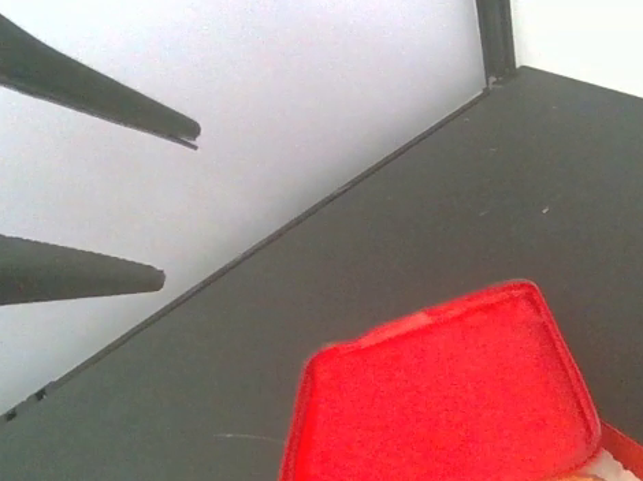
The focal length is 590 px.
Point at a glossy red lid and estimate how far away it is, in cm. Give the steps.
Pixel: (443, 413)
Edges: (282, 466), (573, 364)
Apparent size = sqrt((573 - 282)^2 + (466 - 364)^2) = 308 px
True size ≈ 19.3 cm
Distance = focal length * true size / apparent size = 590 * 19.3 / 308 = 37.0 cm
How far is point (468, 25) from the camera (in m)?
0.713
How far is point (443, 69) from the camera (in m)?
0.720
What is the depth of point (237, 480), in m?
0.411
